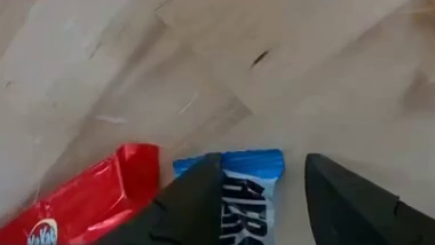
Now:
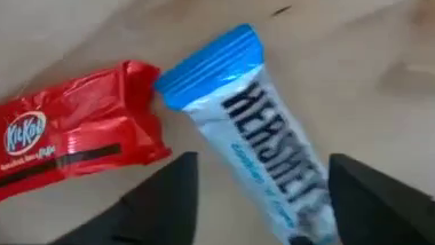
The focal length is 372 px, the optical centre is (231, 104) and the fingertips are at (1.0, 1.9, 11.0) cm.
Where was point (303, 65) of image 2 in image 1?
[306, 106]
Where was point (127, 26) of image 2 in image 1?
[112, 110]
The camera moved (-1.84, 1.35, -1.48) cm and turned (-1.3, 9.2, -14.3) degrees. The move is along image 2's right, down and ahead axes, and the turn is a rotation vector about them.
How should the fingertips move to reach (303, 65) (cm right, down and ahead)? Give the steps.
Same point in image 1: (306, 106)
Lens distortion: small
Corrected for the turn = (306, 106) rotated by (1.3, -9.2, 14.3) degrees = (244, 108)
Disparity in x = 244 - 303 = -59 px
Pixels from centre = 244 - 231 = 13 px
Depth = (focal length * move right - pixels from centre * move ahead) / disparity = (372 * (-1.84) - 13 * (-1.48)) / (-59) = (-684.48 - (-19.24)) / (-59) = -665.24 / (-59) = 11.3 cm
Right of the camera = (x - centre x) * depth / focal length = (303 - 231) * 11.3 / 372 = 2.2 cm
Down from the camera = (y - centre y) * depth / focal length = (65 - 104) * 11.3 / 372 = -1.2 cm
From the fingertips = (right, down, depth) - fingertips = (2.2, -1.2, 11.3) - (1.0, 1.9, 11.0) = (1.2, -3.1, 0.3) cm
Is that point where the fingertips would close? no
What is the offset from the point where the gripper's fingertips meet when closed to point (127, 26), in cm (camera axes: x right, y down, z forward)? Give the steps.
Same point in image 1: (112, 110)
Lens distortion: small
Corrected for the turn = (112, 110) rotated by (1.3, -9.2, 14.3) degrees = (46, 62)
Disparity in x = 46 - 127 = -81 px
Pixels from centre = 46 - 231 = -185 px
Depth = (focal length * move right - pixels from centre * move ahead) / disparity = (372 * (-1.84) - (-185) * (-1.48)) / (-81) = (-684.48 - 273.8) / (-81) = -958.28 / (-81) = 11.8 cm
Right of the camera = (x - centre x) * depth / focal length = (127 - 231) * 11.8 / 372 = -3.3 cm
Down from the camera = (y - centre y) * depth / focal length = (26 - 104) * 11.8 / 372 = -2.5 cm
From the fingertips = (right, down, depth) - fingertips = (-3.3, -2.5, 11.8) - (1.0, 1.9, 11.0) = (-4.3, -4.4, 0.8) cm
Is that point where the fingertips would close? no
